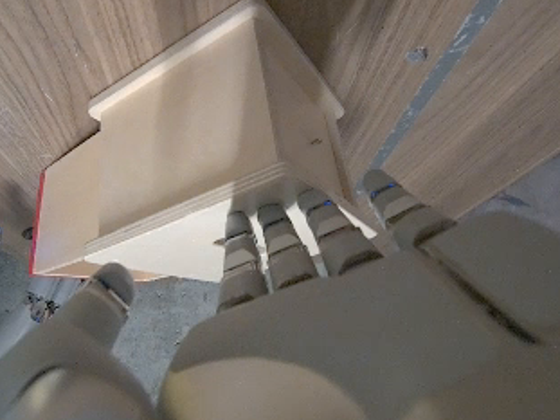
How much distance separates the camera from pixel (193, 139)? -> 19.3 centimetres
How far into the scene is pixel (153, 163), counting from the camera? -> 20.6 centimetres
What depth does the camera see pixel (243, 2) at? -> 20.7 centimetres
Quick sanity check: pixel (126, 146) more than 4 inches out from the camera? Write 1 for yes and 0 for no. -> 1
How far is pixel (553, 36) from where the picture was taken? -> 28.3 centimetres
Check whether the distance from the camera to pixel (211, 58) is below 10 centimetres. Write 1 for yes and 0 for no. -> 0
